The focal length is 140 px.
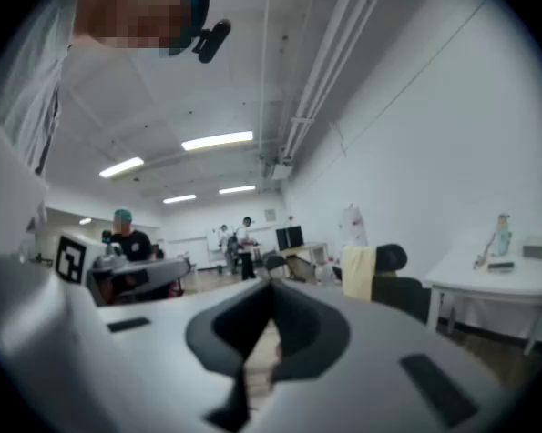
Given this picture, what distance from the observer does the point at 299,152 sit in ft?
11.61

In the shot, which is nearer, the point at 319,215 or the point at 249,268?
the point at 319,215

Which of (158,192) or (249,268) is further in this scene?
(158,192)

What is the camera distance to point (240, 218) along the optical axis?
5.98m

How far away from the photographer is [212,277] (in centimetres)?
424.2

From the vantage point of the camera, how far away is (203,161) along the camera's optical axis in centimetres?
366.4

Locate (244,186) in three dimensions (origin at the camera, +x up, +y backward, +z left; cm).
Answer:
(118.9, -519.0, 103.1)

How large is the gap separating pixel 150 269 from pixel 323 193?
9.441 ft

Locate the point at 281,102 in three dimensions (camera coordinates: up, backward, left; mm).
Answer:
(2365, -2315, -203)

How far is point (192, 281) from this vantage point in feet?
12.65

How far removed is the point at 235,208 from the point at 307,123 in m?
4.80

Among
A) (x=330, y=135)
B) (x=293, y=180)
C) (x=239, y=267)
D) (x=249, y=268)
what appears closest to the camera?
(x=330, y=135)

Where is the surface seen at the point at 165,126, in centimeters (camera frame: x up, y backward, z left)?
(193.4, -220.3, 231.5)

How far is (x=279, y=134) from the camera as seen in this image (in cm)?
276.7

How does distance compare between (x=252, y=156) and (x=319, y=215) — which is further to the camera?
(x=252, y=156)

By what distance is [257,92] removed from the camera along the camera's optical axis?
6.605 ft

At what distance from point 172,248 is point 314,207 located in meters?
6.33

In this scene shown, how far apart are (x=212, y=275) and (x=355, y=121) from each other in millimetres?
5729

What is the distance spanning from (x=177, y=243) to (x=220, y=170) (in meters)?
4.04

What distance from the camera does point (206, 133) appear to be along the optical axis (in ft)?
9.08

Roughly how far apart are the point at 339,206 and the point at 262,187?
4.12 m

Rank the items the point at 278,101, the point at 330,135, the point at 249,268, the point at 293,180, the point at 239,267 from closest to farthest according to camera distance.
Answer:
the point at 330,135 → the point at 278,101 → the point at 249,268 → the point at 293,180 → the point at 239,267

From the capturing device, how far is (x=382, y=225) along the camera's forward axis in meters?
1.35
